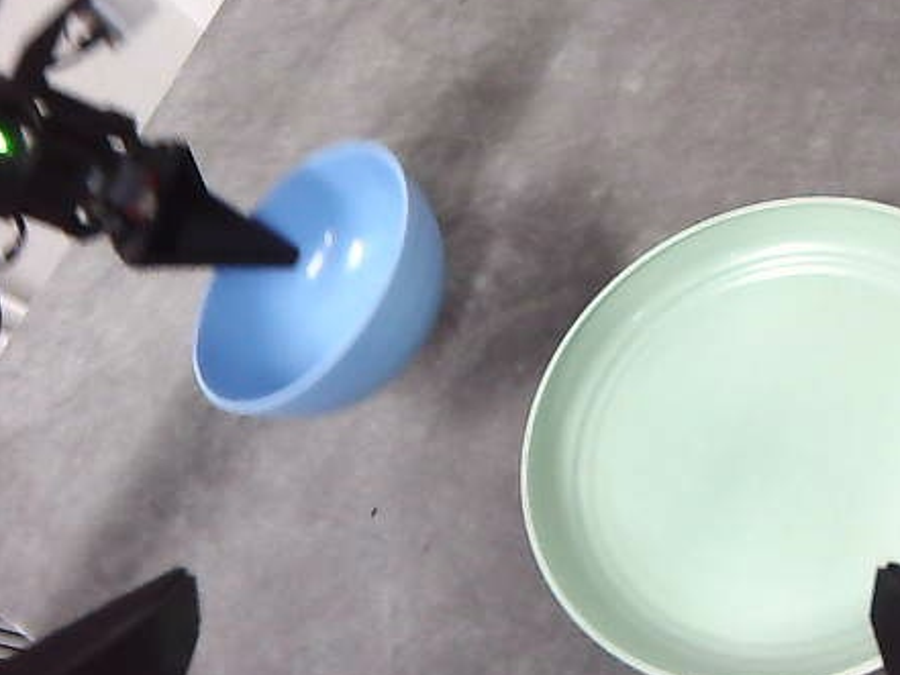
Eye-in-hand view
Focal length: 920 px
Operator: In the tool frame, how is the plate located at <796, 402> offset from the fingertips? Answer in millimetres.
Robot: 103 millimeters to the right, 69 millimeters down and 229 millimeters forward
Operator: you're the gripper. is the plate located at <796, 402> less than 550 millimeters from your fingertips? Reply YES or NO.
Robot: YES
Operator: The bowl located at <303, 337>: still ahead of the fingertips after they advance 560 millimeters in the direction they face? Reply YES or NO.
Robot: NO
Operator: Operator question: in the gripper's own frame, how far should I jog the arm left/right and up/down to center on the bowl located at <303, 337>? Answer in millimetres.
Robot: 120 millimeters to the left and 81 millimeters down
